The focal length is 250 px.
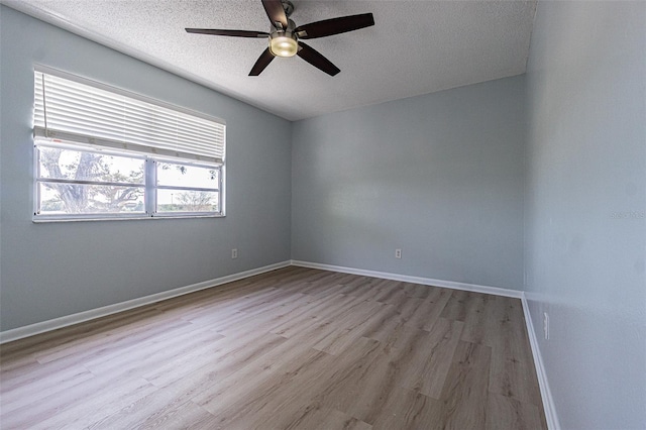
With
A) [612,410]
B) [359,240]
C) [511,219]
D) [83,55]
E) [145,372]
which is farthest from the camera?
[359,240]

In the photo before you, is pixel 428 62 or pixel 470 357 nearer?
pixel 470 357

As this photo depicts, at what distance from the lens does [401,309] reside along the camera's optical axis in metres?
2.71

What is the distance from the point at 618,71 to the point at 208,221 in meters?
3.67

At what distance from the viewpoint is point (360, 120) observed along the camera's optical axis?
4102mm

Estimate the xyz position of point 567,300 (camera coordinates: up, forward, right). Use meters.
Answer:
(-0.36, 1.08, 1.04)

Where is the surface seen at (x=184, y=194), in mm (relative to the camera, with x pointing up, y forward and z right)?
(266, 3262, -1781)

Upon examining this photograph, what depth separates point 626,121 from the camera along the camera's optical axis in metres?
0.60

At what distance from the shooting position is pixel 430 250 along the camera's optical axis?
3553 millimetres

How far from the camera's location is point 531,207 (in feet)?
7.77

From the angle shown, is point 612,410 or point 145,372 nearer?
point 612,410

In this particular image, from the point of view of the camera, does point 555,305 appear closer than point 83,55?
Yes

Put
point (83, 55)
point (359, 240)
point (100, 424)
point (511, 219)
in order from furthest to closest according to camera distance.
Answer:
point (359, 240), point (511, 219), point (83, 55), point (100, 424)

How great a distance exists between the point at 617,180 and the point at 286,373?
1808 millimetres

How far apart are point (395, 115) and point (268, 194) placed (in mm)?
2376

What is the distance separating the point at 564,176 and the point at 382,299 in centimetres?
223

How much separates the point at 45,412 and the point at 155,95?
9.46ft

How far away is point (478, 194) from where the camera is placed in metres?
3.25

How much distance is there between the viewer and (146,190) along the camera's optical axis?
2887mm

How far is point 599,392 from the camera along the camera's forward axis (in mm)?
725

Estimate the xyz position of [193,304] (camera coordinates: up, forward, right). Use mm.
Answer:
(-1000, 2846, -1452)

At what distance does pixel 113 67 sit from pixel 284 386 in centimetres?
330

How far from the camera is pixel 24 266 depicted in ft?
6.85
